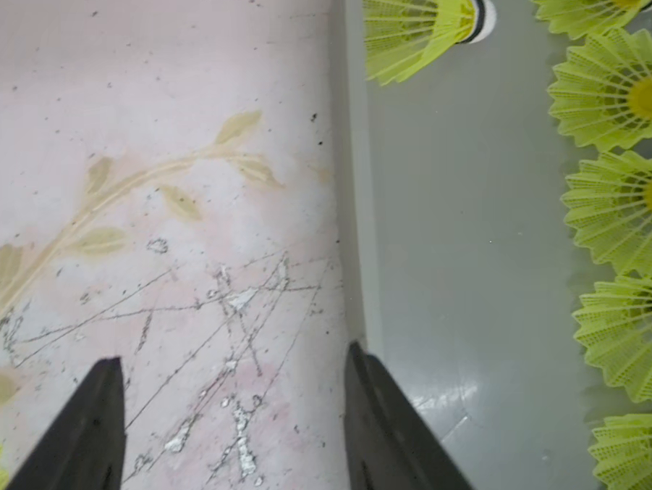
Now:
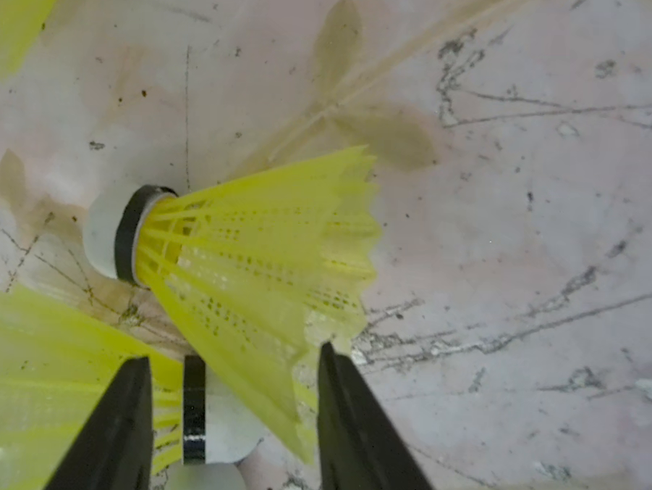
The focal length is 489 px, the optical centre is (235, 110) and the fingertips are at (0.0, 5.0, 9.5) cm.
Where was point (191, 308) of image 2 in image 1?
out of view
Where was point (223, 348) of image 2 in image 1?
out of view
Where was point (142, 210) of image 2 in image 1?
out of view
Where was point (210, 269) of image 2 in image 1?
out of view
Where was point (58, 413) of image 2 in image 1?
out of view
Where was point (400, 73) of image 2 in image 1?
out of view
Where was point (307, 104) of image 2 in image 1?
out of view
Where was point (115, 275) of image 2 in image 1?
out of view
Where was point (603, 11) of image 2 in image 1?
[72, 272]
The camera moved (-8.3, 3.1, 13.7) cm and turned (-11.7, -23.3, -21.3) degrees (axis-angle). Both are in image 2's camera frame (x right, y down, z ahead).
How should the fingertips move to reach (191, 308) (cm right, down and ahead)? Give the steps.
Same point in image 1: out of view, so can't triangulate
Depth ~ 12.3 cm
Right of the camera ~ -1.1 cm
Down from the camera ~ 4.7 cm
Offset = (right, down, depth) - fingertips = (-1.1, 4.7, 12.3) - (0.0, 5.0, 9.5) = (-1.1, -0.3, 2.8) cm
Would closing now pinch that exact spot? no
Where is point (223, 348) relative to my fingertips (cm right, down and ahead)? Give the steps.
Same point in image 1: out of view, so can't triangulate
Depth ~ 11.9 cm
Right of the camera ~ -0.3 cm
Down from the camera ~ 5.4 cm
Offset = (right, down, depth) - fingertips = (-0.3, 5.4, 11.9) - (0.0, 5.0, 9.5) = (-0.3, 0.4, 2.4) cm
Would closing now pinch that exact spot? no
